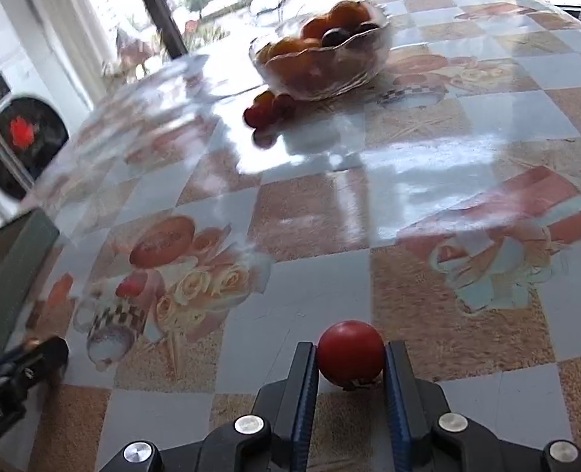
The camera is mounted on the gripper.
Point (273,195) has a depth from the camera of 8.5 in.
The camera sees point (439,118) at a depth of 8.4 in.
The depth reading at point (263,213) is 8.2 in.
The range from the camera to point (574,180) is 5.7 in.
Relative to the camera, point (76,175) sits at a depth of 16.0 in.
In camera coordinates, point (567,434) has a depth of 3.2 in.
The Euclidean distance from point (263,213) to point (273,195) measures 0.6 in.
